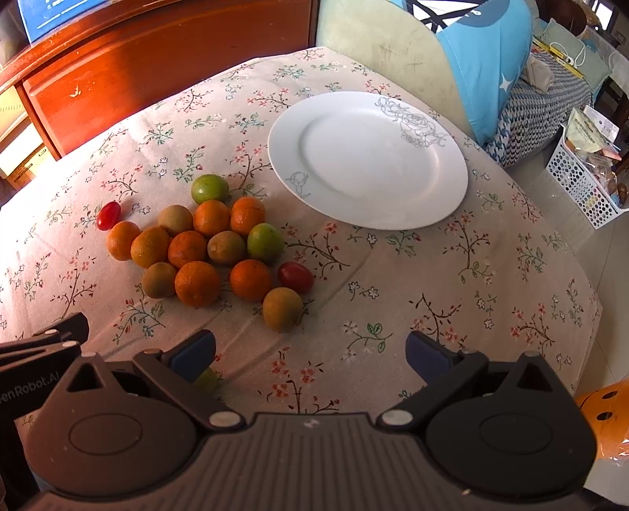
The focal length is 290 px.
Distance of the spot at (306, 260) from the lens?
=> Maybe 22.6 centimetres.
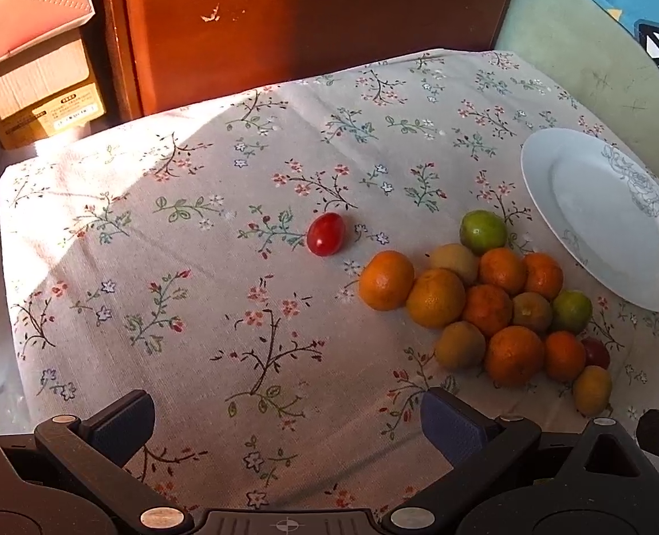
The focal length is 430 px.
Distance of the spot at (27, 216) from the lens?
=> Maybe 23.5 centimetres.
